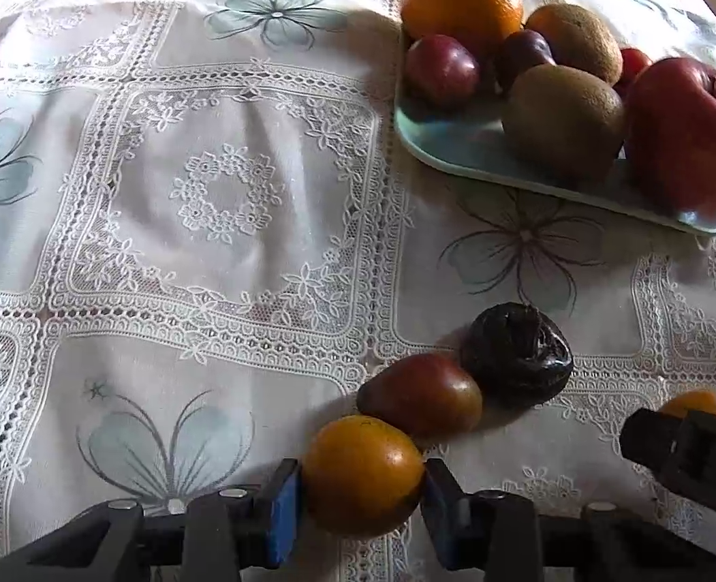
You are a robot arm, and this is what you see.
The small orange fruit seen at 362,473 closer than the pale green tray seen at 450,142?

Yes

Distance of the dark wrinkled fruit seen at 520,351 from camera < 100mm?

No

Checking: how far is the point at 687,458 from my camera right now? (in mm)

89mm

Depth comparison between the reddish-brown plum seen at 424,396 and the red plum seen at 440,72: which is farther?

The red plum

Quick one: depth of the big red apple seen at 693,132? (in mm)

183mm

How far into the scene is the point at 139,50, counting from the camera? (in mm)

231mm

